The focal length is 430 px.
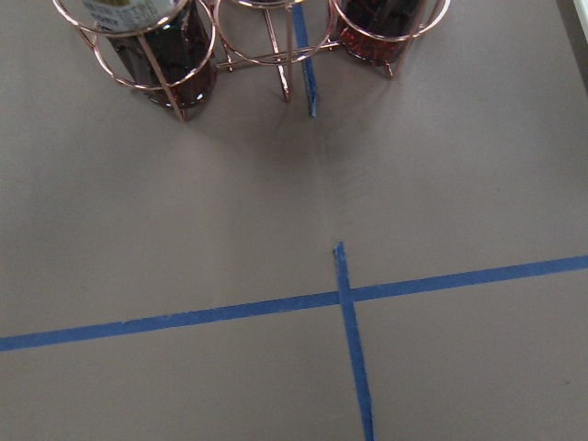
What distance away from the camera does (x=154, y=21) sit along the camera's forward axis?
23.8cm

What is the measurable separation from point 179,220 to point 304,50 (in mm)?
174

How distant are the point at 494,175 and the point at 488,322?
0.115 metres

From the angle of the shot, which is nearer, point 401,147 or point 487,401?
point 487,401

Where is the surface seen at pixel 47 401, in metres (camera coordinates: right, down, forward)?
(-0.178, 0.128, 0.306)

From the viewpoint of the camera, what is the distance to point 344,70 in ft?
1.179

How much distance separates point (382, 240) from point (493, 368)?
0.397 ft

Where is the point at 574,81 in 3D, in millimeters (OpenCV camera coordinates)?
(235, -119, 356)

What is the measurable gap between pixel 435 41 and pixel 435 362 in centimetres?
26.3

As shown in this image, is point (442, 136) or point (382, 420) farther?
point (442, 136)

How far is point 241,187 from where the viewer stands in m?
0.338

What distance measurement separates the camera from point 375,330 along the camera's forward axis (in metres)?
0.314

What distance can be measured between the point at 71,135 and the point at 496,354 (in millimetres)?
371

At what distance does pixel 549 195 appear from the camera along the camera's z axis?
1.098 ft

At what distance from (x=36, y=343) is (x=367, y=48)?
33.7cm

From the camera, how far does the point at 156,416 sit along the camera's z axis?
0.993ft

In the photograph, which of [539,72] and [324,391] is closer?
[324,391]

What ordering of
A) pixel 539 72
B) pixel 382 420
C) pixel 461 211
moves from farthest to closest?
pixel 539 72, pixel 461 211, pixel 382 420

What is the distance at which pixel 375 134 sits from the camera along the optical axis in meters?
0.347

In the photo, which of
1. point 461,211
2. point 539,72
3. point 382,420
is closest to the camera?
point 382,420

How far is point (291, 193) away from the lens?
1.105ft

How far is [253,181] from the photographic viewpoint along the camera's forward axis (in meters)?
0.339

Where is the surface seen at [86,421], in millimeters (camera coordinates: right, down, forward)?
(-148, 141, 303)
